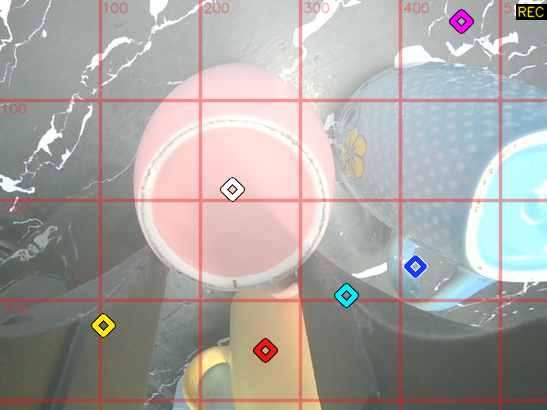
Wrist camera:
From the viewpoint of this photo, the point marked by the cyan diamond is 94 millimeters away.
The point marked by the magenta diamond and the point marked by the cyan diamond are 170 millimeters apart.
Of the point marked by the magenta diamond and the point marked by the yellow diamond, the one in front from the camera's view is the point marked by the yellow diamond.
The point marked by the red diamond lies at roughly 176 millimeters from the camera.
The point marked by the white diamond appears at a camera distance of 104 millimeters.
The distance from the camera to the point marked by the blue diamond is 243 millimeters.
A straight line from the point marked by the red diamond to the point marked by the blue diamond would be 119 millimeters long.
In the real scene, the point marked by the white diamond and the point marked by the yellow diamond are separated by 48 millimeters, point to point.
